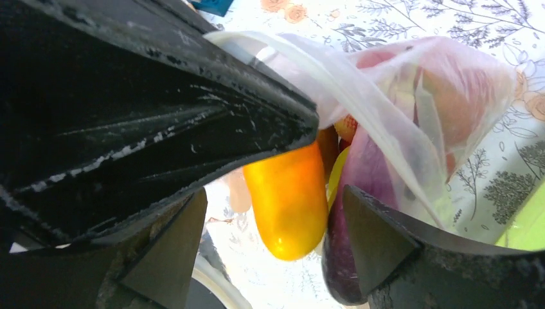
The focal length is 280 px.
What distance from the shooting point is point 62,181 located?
6.4cm

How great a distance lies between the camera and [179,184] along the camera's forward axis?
0.08 m

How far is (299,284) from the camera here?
27.8 centimetres

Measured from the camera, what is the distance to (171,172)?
82 mm

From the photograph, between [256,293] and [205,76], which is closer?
[205,76]

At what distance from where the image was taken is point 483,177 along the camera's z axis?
0.25 meters

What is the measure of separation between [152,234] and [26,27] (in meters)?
0.06

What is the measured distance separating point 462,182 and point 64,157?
11.46 inches

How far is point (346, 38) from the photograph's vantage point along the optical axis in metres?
0.32

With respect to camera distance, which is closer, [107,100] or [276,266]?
[107,100]

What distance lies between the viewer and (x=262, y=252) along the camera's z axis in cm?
29.8

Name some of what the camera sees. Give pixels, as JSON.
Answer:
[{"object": "orange-yellow fruit", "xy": [289, 199]}, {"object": "purple eggplant", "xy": [340, 248]}]

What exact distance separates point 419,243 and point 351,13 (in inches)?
12.81

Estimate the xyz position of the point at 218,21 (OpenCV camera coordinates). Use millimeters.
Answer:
(-80, -193, 393)

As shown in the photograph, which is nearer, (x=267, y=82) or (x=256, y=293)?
(x=267, y=82)

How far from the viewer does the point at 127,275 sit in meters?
0.07

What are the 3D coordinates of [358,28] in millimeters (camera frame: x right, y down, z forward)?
(97, -150, 321)
